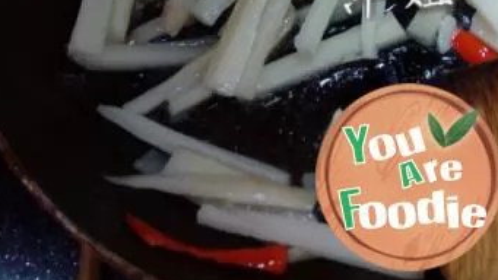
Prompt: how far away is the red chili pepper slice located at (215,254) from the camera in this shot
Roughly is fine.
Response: Approx. 41 cm.

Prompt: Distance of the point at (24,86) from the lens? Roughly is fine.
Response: Approx. 43 cm.

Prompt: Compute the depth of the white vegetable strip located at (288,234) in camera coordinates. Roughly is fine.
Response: Approx. 41 cm.

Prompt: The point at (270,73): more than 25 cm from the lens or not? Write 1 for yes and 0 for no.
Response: 1

